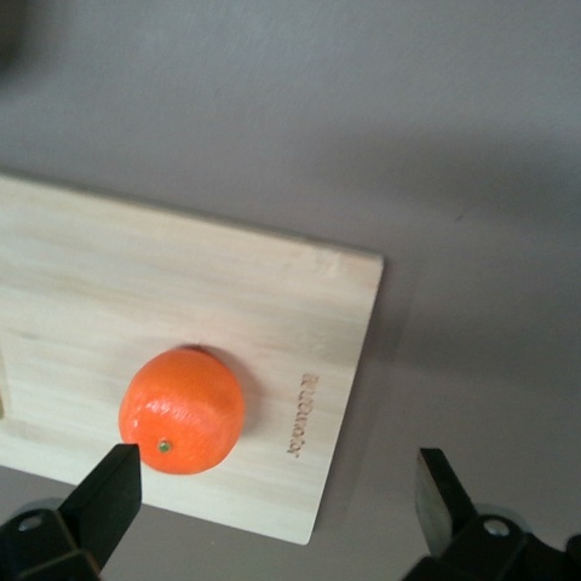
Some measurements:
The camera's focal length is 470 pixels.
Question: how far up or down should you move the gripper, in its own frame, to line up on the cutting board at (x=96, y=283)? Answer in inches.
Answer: It's 2.3 in up in the gripper's frame.

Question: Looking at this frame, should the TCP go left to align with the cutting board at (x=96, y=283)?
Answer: yes

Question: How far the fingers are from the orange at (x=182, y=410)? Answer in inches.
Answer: About 4.7 in from the orange at (x=182, y=410).

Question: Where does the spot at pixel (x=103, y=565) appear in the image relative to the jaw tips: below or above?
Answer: In the image, the spot at pixel (x=103, y=565) is below the jaw tips.

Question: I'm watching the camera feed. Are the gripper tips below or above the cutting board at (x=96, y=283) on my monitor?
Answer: In the photo, the gripper tips are below the cutting board at (x=96, y=283).

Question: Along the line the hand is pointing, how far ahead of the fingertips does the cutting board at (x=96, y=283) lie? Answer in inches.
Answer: 5.4 in forward.

